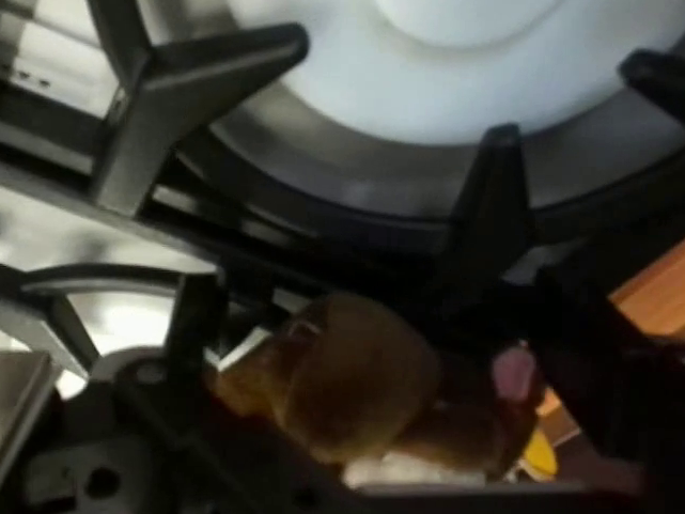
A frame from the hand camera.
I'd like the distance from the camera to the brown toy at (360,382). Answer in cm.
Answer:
Close to 15 centimeters.
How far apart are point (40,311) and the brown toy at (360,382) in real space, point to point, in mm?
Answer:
It's about 72 millimeters.
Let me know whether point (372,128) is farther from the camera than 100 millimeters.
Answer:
yep
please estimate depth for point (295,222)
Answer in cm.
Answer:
Roughly 15 centimeters.
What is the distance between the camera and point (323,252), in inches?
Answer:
I'd estimate 6 inches.
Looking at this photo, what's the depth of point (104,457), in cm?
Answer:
Estimated at 10 centimeters.
